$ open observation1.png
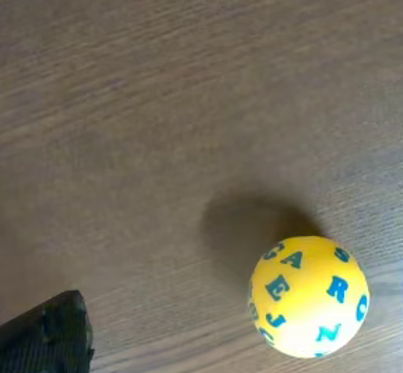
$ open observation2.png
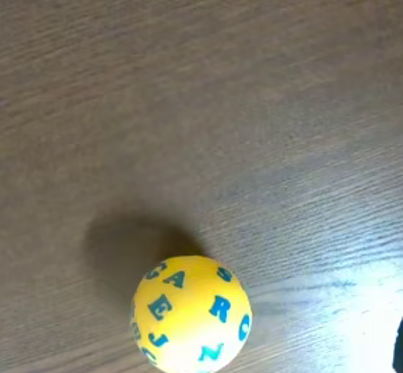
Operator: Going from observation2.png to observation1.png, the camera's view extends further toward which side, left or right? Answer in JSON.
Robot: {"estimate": "left"}
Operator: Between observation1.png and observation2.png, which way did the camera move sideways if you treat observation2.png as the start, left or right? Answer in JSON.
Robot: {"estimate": "left"}
